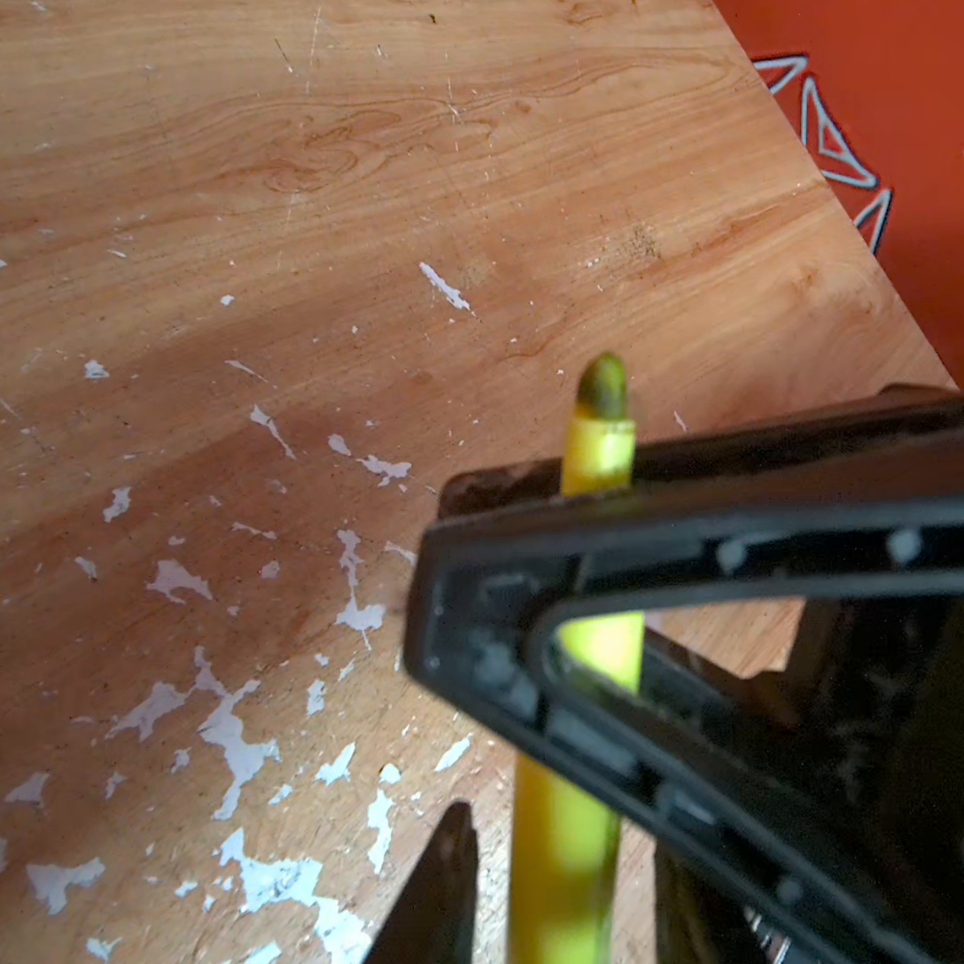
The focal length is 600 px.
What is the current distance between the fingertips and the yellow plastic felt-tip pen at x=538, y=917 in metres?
0.013 metres
